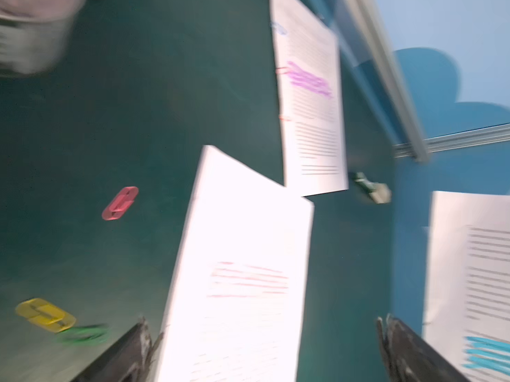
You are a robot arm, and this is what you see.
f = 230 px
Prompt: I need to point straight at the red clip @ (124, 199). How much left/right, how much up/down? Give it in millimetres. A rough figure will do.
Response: left 112 millimeters, up 2 millimeters

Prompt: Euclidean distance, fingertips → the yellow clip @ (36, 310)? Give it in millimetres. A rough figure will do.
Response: 151 millimeters

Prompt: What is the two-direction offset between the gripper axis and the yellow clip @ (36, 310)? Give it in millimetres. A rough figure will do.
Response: left 143 millimeters, down 36 millimeters

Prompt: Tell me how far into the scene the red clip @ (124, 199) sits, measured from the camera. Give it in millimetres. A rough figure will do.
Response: 181 millimeters

